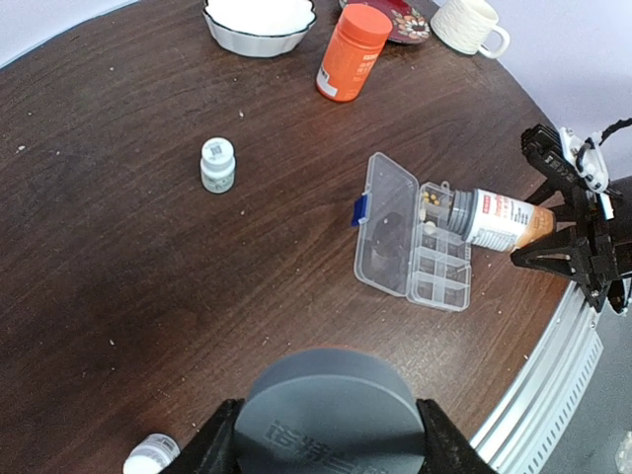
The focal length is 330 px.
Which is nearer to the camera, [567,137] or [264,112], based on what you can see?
[567,137]

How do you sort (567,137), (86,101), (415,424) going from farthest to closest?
1. (86,101)
2. (567,137)
3. (415,424)

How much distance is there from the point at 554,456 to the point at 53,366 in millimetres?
554

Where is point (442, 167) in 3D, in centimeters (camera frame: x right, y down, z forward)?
(14.1, -9.5, 37.4)

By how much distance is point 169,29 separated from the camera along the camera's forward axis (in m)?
0.336

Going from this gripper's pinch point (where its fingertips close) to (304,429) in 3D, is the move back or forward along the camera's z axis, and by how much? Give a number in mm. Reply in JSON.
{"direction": "back", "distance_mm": 21}

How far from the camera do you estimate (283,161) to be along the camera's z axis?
0.318 metres

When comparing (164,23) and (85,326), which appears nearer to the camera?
(85,326)

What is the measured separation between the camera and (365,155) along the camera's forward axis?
1.139ft

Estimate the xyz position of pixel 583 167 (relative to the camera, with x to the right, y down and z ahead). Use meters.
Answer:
(0.180, -0.055, 0.180)

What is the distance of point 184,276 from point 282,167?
139mm

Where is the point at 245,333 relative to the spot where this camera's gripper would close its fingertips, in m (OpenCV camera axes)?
(-0.066, 0.017, 0.167)

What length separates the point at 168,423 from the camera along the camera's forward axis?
0.219 m

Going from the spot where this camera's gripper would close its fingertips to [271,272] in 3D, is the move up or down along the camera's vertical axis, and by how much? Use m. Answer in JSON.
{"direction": "up", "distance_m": 0.032}

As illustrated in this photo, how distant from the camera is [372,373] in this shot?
0.075 meters

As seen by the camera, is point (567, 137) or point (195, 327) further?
point (195, 327)

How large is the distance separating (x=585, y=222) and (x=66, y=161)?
47.5cm

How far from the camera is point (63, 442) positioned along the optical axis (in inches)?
7.26

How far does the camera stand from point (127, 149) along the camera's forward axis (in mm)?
277

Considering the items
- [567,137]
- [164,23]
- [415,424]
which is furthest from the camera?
[164,23]

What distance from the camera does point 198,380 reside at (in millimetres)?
237

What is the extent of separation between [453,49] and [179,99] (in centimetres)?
45.5

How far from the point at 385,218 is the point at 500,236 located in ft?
0.361

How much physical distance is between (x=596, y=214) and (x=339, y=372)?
0.862ft

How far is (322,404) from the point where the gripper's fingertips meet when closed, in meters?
0.027

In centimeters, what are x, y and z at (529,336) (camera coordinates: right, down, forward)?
(24.5, 10.7, 33.8)

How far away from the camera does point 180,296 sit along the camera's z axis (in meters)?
0.254
